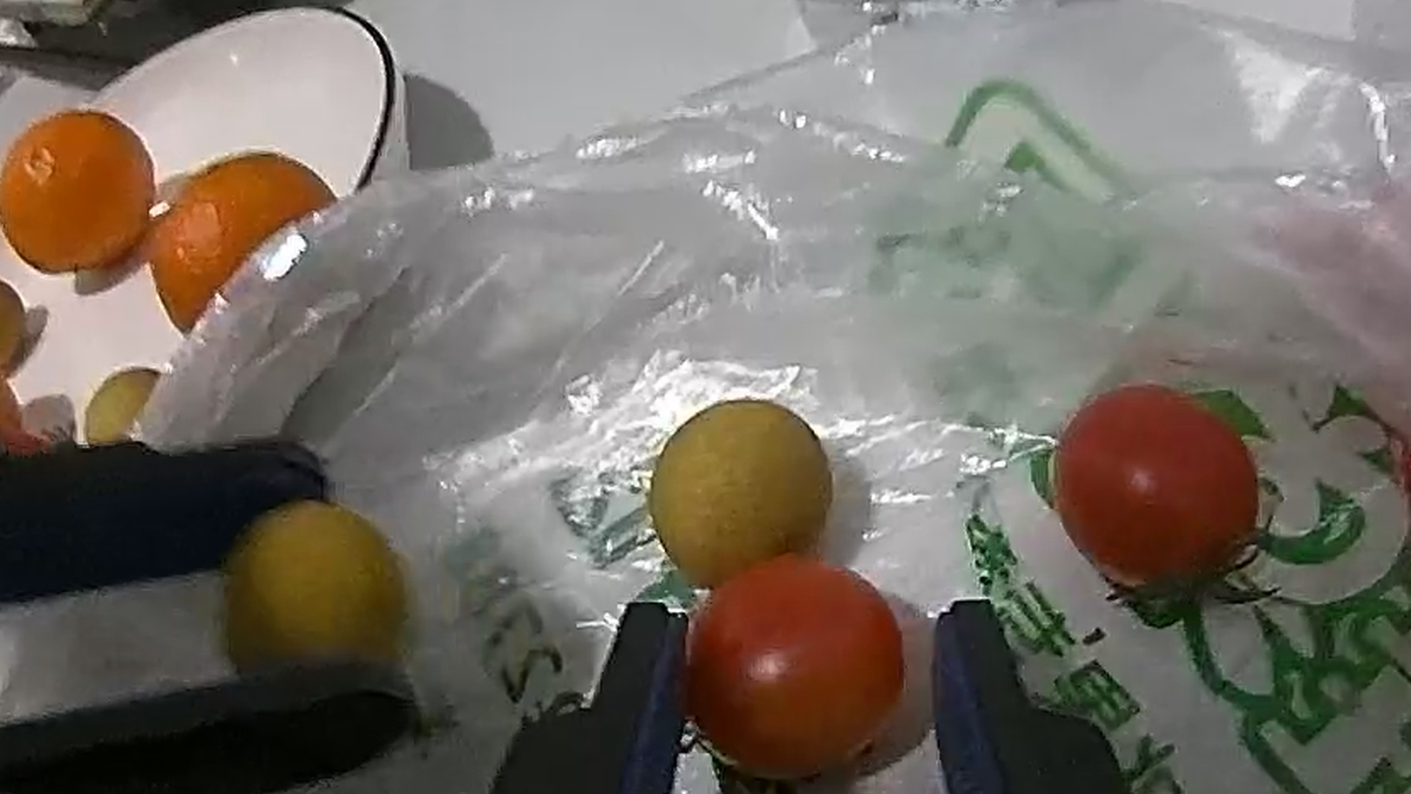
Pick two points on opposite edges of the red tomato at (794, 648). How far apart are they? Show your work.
Physical size ≈ 2.7 cm
Endpoints: (794, 557), (794, 777)
Apparent size = 777 - 557 = 220 px
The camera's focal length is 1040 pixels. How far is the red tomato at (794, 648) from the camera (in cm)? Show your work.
Distance = focal length * physical size / apparent size = 1040 * 2.7 / 220 = 12.8 cm
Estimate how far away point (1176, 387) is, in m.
0.140
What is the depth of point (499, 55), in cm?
26.1
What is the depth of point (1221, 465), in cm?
12.2
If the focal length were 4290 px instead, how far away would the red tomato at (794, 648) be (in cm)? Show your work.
Distance = focal length * physical size / apparent size = 4290 * 2.7 / 220 = 52.6 cm
